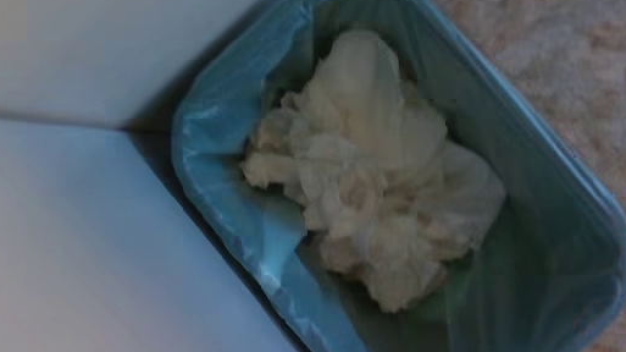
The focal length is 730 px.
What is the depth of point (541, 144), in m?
0.60
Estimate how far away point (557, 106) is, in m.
0.98
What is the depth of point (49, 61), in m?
0.43
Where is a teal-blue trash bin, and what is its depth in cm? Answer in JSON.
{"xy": [518, 307], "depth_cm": 74.5}
